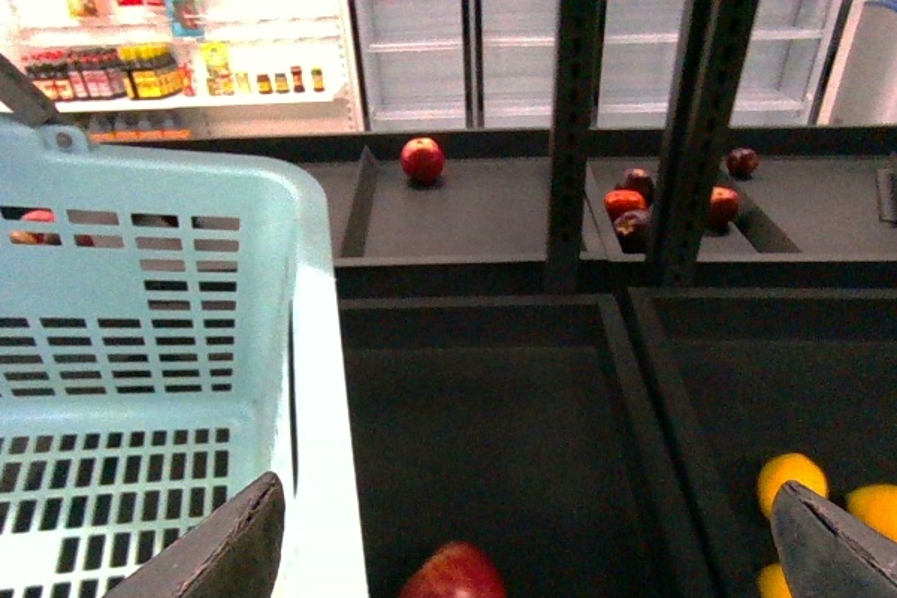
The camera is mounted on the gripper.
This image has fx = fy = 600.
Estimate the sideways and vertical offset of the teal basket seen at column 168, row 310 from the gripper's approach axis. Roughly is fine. It's 0.20 m left and 0.08 m down in the gripper's frame.
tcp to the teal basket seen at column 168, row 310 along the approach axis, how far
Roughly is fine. The teal basket seen at column 168, row 310: 0.25 m.
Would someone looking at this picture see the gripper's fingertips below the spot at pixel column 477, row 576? No.
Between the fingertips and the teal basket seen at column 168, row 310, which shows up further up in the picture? In the picture, the teal basket seen at column 168, row 310 appears further up.
